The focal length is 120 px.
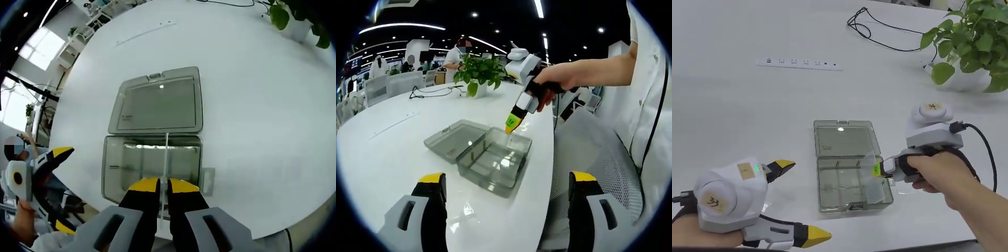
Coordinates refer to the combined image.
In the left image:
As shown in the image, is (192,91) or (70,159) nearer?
(192,91)

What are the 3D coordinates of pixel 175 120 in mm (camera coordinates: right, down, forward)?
(11, -8, 178)

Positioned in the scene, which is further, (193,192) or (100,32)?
(100,32)

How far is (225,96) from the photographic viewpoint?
0.184 m

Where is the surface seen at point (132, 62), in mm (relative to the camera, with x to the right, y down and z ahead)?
(-102, -183, 296)

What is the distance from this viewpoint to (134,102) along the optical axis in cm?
21.6

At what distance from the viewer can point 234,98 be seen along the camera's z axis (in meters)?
0.178

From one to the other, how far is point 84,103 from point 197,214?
43.4cm

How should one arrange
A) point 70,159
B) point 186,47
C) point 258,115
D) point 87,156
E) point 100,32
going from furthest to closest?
1. point 100,32
2. point 70,159
3. point 87,156
4. point 186,47
5. point 258,115

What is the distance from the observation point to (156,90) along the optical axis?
209 mm

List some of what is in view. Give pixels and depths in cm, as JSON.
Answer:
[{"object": "divider", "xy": [166, 154], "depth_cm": 18.8}, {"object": "box", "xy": [120, 165], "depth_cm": 21.7}, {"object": "lid", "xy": [158, 106], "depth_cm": 19.8}]

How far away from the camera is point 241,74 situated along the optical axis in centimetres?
18.1

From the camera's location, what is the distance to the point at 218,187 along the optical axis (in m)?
0.153

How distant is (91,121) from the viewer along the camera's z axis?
0.959ft

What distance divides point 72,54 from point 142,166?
5.223 m

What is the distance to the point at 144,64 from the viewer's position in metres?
0.273

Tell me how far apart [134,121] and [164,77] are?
95mm

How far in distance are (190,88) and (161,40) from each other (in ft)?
0.719
